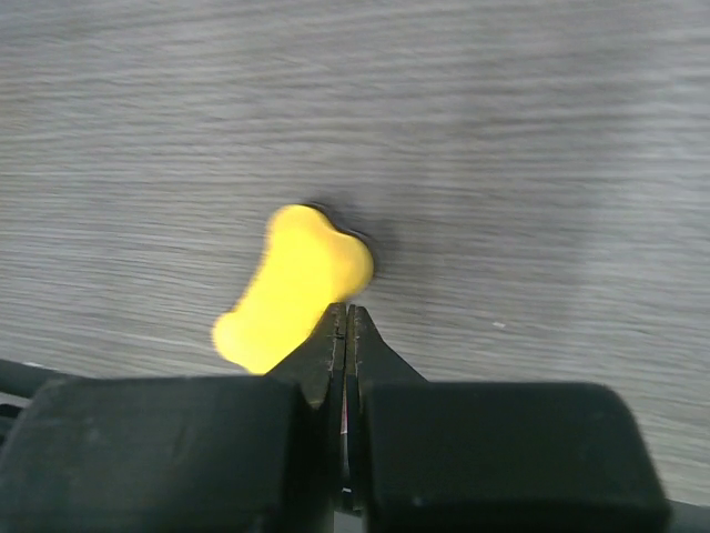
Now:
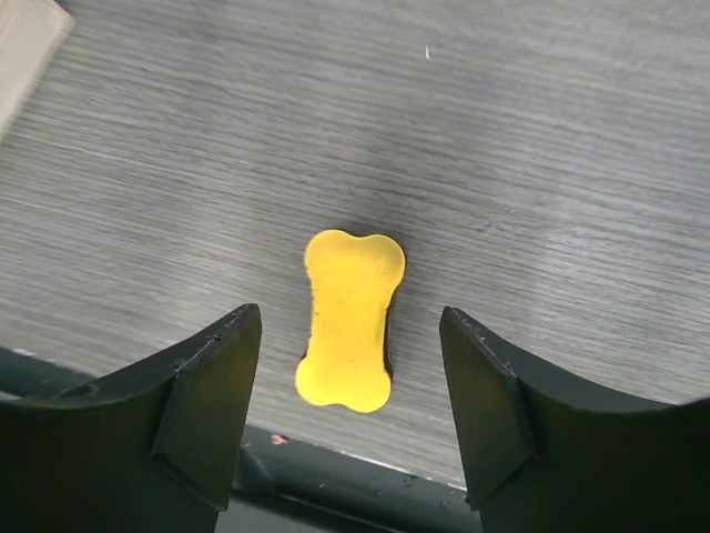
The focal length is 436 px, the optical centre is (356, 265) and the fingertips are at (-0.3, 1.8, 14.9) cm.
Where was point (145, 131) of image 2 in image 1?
[62, 142]
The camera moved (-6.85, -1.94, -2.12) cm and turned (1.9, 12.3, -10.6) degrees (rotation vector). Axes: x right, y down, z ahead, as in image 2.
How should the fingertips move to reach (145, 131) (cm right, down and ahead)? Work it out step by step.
Same point in image 1: (62, 142)
Lens distortion: small
Without the rotation = (62, 142) rotated by (-1.9, -12.3, 10.6) degrees = (-60, 65)
Disparity in x = -60 − 145 = -205 px
Pixels from centre = -60 − 356 = -416 px
Depth = (focal length × move right − pixels from centre × move ahead) ÷ disparity = (436 × (-6.85) − (-416) × (-2.12)) ÷ (-205) = (-2986.6 − 881.92) ÷ (-205) = -3868.52 ÷ (-205) = 18.9 cm
Right of the camera = (x − centre x) × depth ÷ focal length = (145 − 356) × 18.9 ÷ 436 = -9.1 cm
Down from the camera = (y − centre y) × depth ÷ focal length = (131 − 265) × 18.9 ÷ 436 = -5.8 cm
Offset = (right, down, depth) − fingertips = (-9.1, -5.8, 18.9) − (-0.3, 1.8, 14.9) = (-8.8, -7.6, 4.0) cm
If I closed now, would that point be between the fingertips? no
